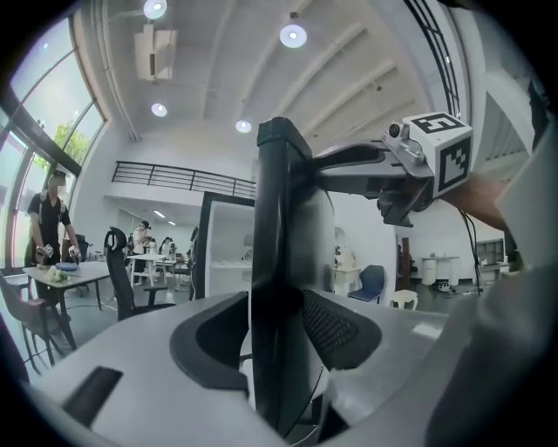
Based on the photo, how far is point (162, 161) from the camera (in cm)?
355.5

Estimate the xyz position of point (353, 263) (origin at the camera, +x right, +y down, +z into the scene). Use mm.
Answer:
(1324, 673, 2095)

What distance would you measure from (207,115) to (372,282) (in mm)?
7353

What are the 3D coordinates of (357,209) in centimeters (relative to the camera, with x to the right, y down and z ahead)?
(146.5, -29.7, 223.7)

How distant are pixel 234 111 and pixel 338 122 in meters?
4.283

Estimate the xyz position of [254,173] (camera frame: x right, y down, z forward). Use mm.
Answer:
(-1026, -2204, 5358)

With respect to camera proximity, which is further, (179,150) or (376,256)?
(179,150)

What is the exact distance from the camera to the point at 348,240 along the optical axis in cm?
231.6

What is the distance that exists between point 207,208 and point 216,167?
5287 millimetres

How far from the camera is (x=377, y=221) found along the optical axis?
1.887 meters

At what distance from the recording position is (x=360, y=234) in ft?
6.983

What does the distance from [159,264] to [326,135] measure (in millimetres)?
8406

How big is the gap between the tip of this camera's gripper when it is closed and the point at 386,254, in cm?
235.4

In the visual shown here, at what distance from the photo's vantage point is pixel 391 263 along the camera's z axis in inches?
63.69

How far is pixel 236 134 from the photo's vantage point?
4.972 meters

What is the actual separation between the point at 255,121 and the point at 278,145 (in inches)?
256.05

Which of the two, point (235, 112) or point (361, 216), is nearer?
point (361, 216)

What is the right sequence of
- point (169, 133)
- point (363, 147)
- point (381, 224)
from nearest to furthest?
point (363, 147) → point (381, 224) → point (169, 133)

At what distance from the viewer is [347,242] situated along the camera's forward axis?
2.328 metres

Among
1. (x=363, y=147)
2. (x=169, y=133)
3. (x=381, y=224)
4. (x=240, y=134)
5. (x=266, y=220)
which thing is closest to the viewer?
(x=266, y=220)

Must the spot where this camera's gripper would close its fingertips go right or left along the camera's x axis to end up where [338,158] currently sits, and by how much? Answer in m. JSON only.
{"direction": "right", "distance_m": 0.070}

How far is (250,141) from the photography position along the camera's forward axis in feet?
17.375

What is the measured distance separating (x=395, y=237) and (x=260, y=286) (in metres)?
2.360

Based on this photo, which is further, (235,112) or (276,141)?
(235,112)

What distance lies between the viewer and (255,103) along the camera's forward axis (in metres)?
3.947

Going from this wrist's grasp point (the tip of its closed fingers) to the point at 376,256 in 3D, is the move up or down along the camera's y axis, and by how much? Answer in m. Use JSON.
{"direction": "down", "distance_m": 0.456}

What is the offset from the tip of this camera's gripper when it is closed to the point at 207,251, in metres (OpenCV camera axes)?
(-0.168, 0.008, 0.167)
